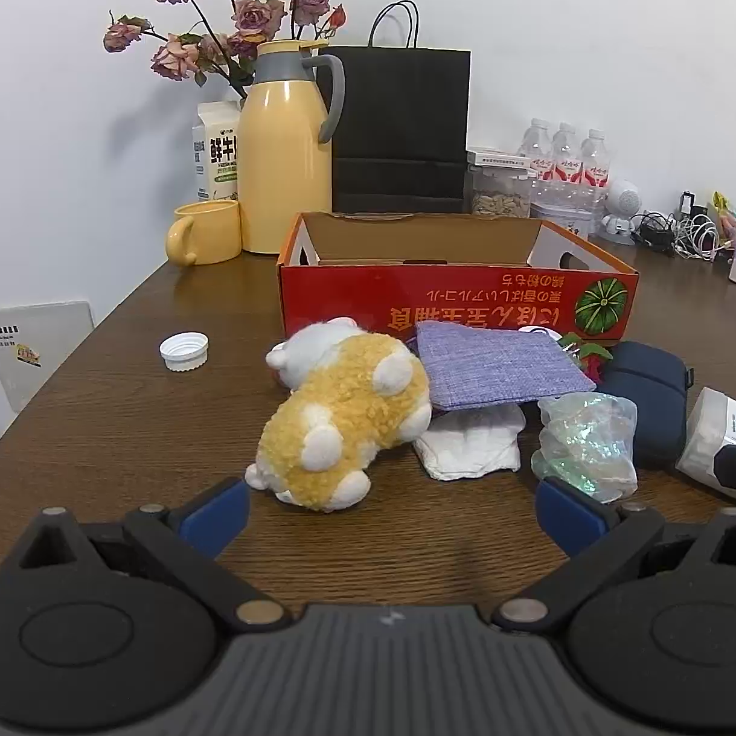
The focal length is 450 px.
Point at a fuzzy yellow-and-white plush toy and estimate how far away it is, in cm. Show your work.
Pixel: (342, 419)
Edge pixels: (279, 405), (424, 431)
Apparent size = √((424 - 279)² + (431 - 405)²) = 147 px
Real size ≈ 7.5 cm
Distance = focal length · real size / apparent size = 450 · 7.5 / 147 = 23.0 cm
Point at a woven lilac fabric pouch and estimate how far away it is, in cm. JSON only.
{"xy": [492, 367], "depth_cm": 26.8}
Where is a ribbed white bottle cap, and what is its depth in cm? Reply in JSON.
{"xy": [183, 350], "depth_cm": 32.8}
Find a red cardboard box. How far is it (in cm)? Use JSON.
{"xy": [456, 296], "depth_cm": 36.0}
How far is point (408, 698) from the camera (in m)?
0.04
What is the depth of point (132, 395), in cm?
30.1
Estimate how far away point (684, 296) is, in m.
0.56
